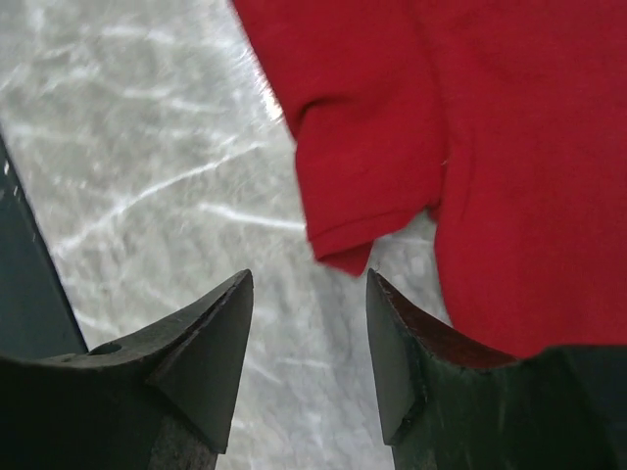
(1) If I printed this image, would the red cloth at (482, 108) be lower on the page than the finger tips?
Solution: no
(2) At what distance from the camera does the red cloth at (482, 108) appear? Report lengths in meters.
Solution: 0.159
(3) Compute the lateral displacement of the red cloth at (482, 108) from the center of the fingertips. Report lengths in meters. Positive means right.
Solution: +0.072
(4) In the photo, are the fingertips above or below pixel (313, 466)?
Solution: above
